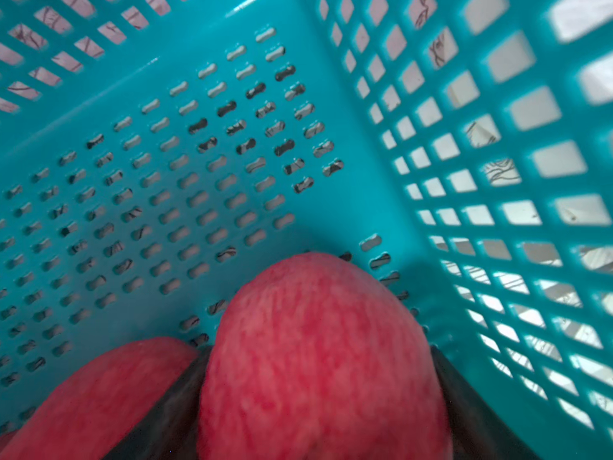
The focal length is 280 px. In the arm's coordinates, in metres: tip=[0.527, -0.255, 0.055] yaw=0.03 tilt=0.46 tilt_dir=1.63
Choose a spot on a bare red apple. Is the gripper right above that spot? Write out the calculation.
Bare red apple: at (312, 396)
Where the gripper would land: (323, 321)
Gap right in the picture ≈ -0.002 m
Gap up in the picture ≈ 0.012 m, ignoring height (the point only appears below the landing spot because of the viewpoint)
Picture right, in the arm's axes = (cos(yaw), sin(yaw)) = (cos(0.03), sin(0.03)) = (1.000, 0.030)
Picture up, in the arm's axes = (-sin(yaw), cos(yaw)) = (-0.030, 1.000)
Move = gap right × picture right + gap up × picture up = -0.002 × (1.000, 0.030) + 0.012 × (-0.030, 1.000) = (-0.002, 0.012) m
Goal = tip + move = (0.527, -0.255) + (-0.002, 0.012) = (0.525, -0.243) m
Distance to move = √((-0.002)² + 0.012²) = 0.012 m
Lined up (within 0.02 m)? 0.012 < 0.02, so yes
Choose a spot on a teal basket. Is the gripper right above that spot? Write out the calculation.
Teal basket: at (178, 46)
Where the gripper would land: (323, 321)
Gap right in the picture ≈ -0.065 m
Gap up in the picture ≈ 0.116 m
Picture right, in the arm's axes = (cos(yaw), sin(yaw)) = (cos(0.03), sin(0.03)) = (1.000, 0.030)
Picture up, in the arm's axes = (-sin(yaw), cos(yaw)) = (-0.030, 1.000)
Move = gap right × picture right + gap up × picture up = -0.065 × (1.000, 0.030) + 0.116 × (-0.030, 1.000) = (-0.068, 0.114) m
Goal = tip + move = (0.527, -0.255) + (-0.068, 0.114) = (0.459, -0.141) m
Distance to move = √((-0.068)² + 0.114²) = 0.133 m
Lined up (within 0.02 m)? 0.133 ≥ 0.02, so no
